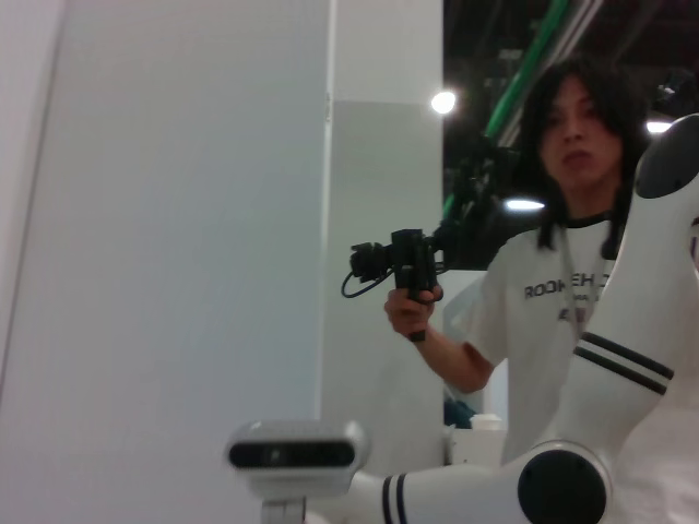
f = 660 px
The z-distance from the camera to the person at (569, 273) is 115.2 cm.
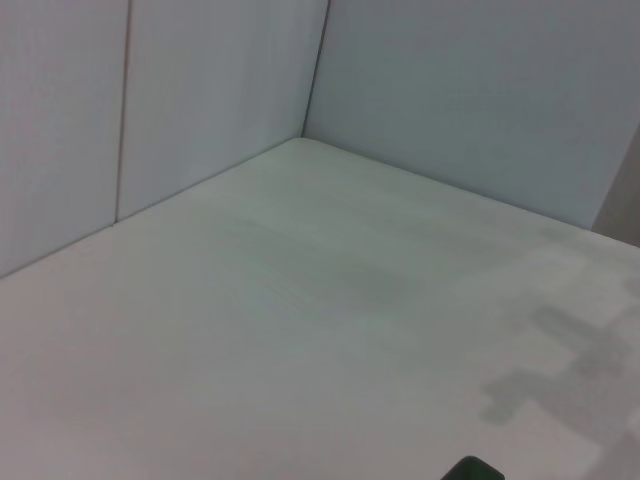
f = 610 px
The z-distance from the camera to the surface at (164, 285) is 44.6 cm.
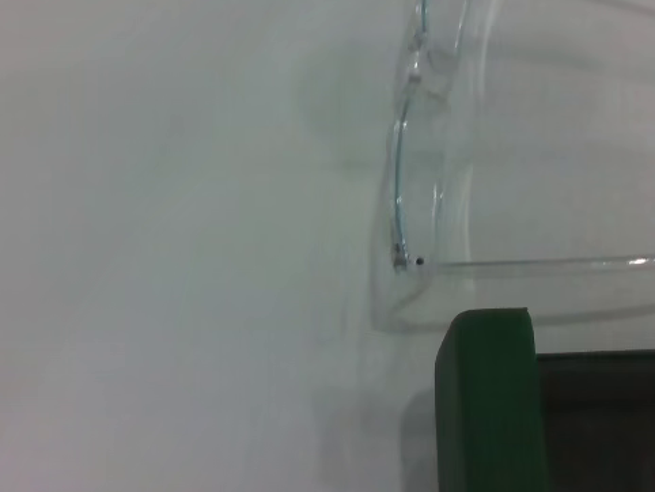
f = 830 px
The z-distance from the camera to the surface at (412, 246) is 28.9 cm.
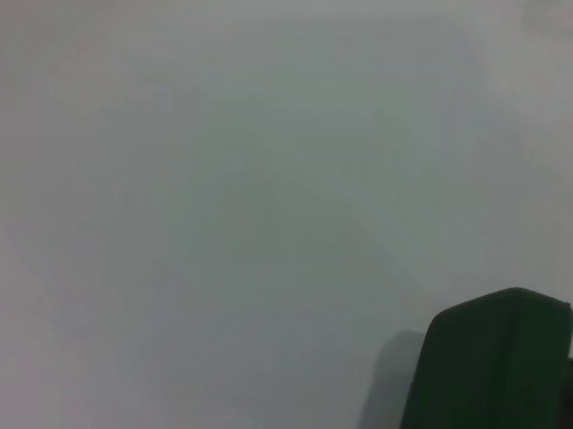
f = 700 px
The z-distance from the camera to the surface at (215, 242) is 27.4 cm.
